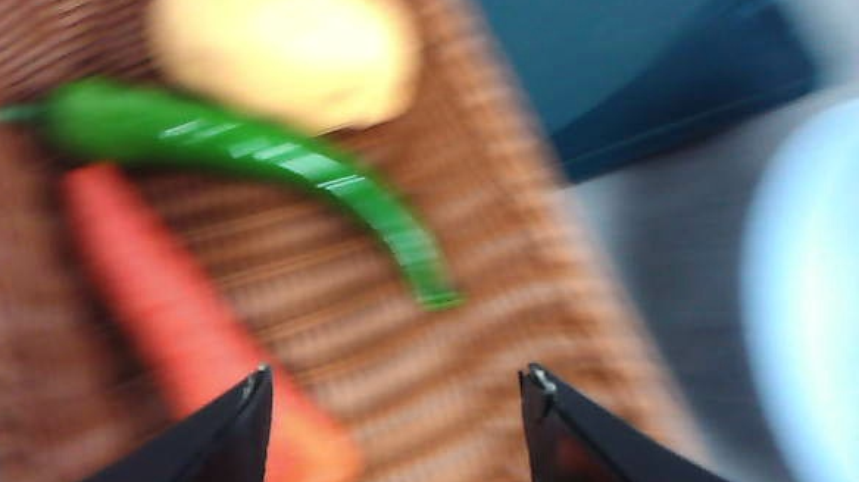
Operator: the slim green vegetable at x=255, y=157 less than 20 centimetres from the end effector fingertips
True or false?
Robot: True.
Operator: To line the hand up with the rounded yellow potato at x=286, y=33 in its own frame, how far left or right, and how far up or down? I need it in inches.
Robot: 1.5 inches to the left, 2.5 inches up.
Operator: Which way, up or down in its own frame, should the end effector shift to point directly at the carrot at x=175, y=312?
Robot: Down.
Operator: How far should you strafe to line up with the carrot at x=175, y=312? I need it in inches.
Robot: 2.9 inches to the left.
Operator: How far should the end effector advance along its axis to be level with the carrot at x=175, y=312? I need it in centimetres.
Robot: Approx. 8.6 centimetres.
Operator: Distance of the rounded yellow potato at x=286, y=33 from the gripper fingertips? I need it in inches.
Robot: Approx. 5.9 inches.
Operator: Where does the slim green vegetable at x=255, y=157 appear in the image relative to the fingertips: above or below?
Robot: Above.
